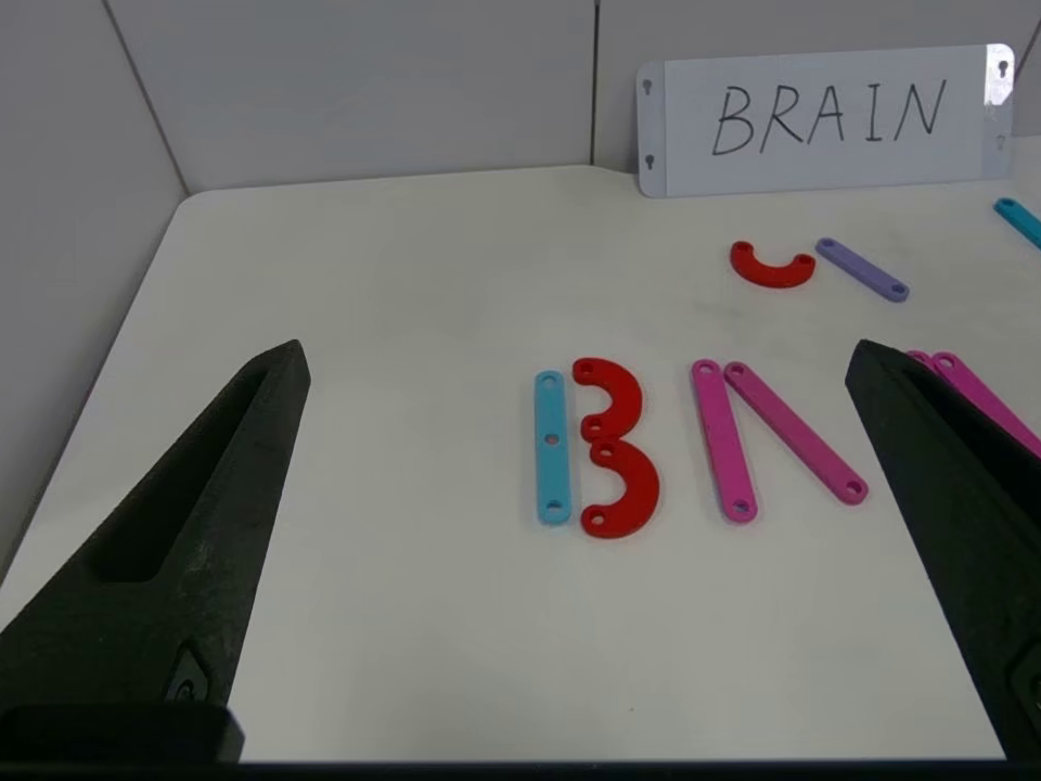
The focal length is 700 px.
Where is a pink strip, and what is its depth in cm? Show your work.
Location: (795, 432)
Edges: (726, 365), (862, 501)
Apparent size = sqrt((862 - 726)**2 + (501 - 365)**2) = 192 px
Physical size ~ 12.4 cm
Depth = focal length * physical size / apparent size = 700 * 12.4 / 192 = 45.2 cm
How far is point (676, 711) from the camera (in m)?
0.342
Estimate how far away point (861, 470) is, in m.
0.427
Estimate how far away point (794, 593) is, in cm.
37.8
